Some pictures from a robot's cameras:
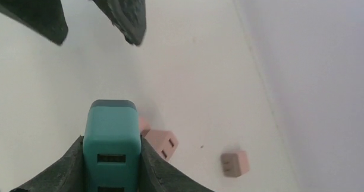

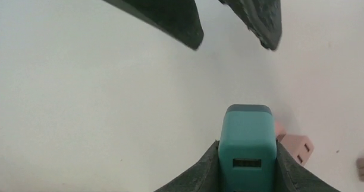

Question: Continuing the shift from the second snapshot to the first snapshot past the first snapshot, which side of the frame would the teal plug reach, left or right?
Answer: Left.

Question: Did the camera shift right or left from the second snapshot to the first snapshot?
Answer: Right.

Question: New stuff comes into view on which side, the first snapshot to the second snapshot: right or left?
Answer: Left.

